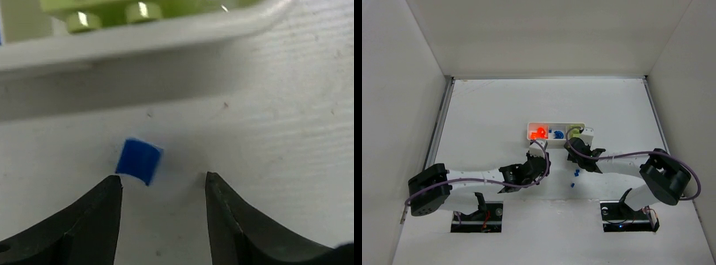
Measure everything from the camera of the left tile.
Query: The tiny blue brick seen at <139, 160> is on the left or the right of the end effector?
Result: Left.
